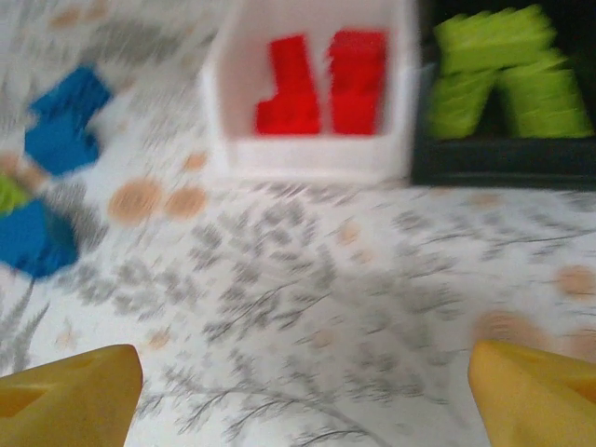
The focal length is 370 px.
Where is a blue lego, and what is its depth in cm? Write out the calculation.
Location: (38, 246)
Endpoints: (19, 207), (50, 274)
Apparent size = √((50 - 19)² + (274 - 207)²) = 74 px
True size ≈ 4.9 cm
Distance = focal length × true size / apparent size = 370 × 4.9 / 74 = 24.5 cm
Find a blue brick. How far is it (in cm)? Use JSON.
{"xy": [81, 93], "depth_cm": 31.3}
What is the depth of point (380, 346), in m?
0.20
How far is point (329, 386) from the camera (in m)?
0.19
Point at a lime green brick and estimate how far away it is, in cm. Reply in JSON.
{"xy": [13, 197], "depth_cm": 27.7}
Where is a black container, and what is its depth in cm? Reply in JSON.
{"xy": [489, 158], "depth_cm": 20.1}
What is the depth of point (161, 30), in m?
0.39
